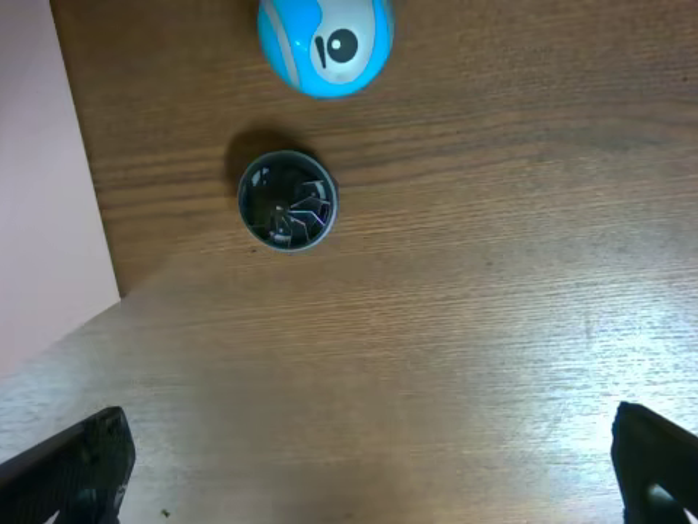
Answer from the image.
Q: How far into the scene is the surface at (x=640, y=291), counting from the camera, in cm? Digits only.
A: 26.5
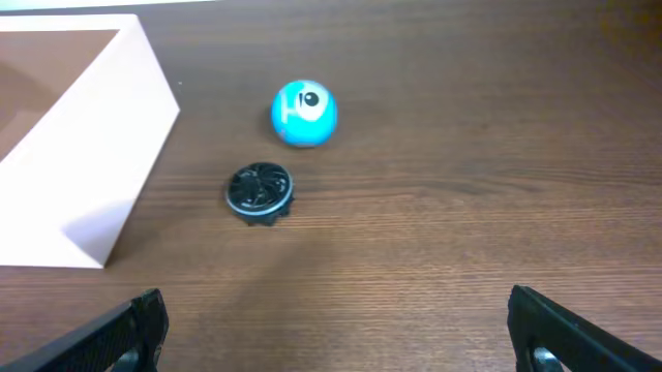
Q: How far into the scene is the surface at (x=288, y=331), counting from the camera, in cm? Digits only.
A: 21.9
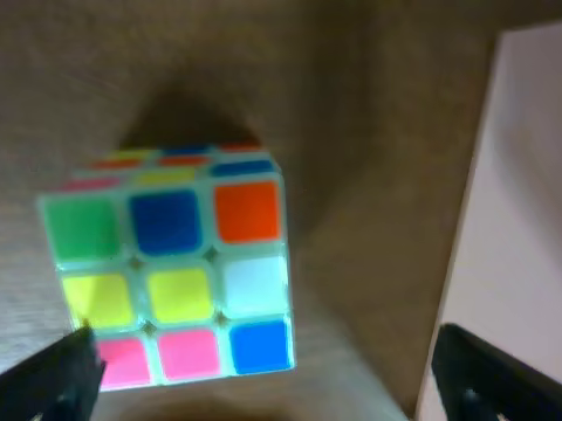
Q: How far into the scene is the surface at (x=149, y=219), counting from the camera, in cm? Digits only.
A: 8.8
